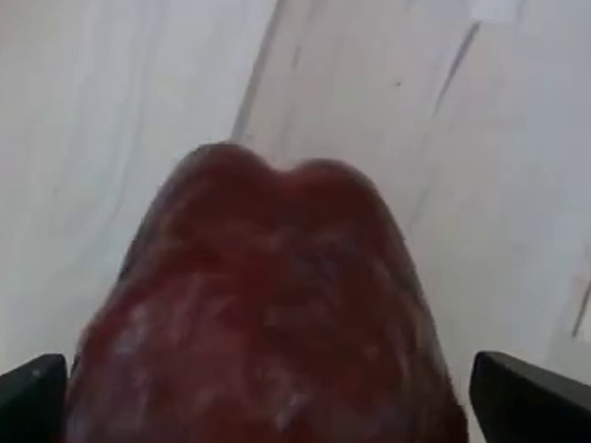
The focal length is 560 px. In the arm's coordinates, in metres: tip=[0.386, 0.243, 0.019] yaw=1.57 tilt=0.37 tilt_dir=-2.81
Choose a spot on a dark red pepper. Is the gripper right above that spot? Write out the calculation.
Dark red pepper: at (260, 378)
Spot straight below the gripper: (280, 377)
Offset right in the image ≈ -0.001 m
Offset up in the image ≈ 0.006 m
Image right, in the arm's axes = (cos(yaw), sin(yaw)) = (cos(1.57), sin(1.57)) = (0.001, 1.000)
Image up, in the arm's axes = (-sin(yaw), cos(yaw)) = (-1.000, 0.001)
Move = offset right * image right + offset up * image up = -0.001 * (0.001, 1.000) + 0.006 * (-1.000, 0.001) = (-0.006, -0.001) m
Goal = tip + move = (0.386, 0.243) + (-0.006, -0.001) = (0.380, 0.242) m
Distance to move = sqrt((-0.006)^2 + (-0.001)^2) = 0.006 m
Lined up (within 0.02 m)? 0.006 < 0.02, so yes
